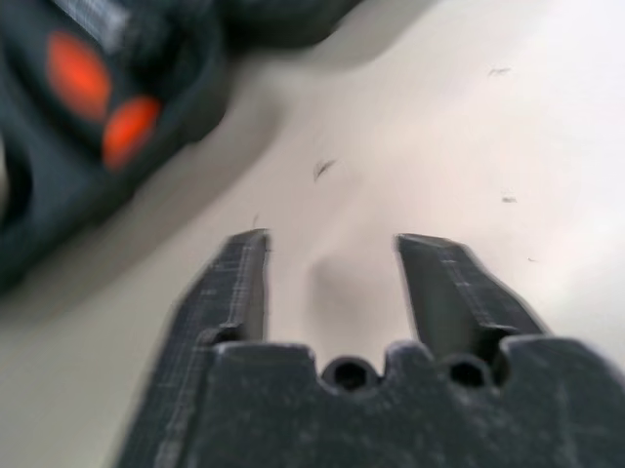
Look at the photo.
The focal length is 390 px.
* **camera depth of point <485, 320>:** 7 centimetres
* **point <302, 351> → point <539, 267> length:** 10 centimetres
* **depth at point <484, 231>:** 13 centimetres
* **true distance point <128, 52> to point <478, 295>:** 15 centimetres
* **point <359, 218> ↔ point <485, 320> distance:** 7 centimetres
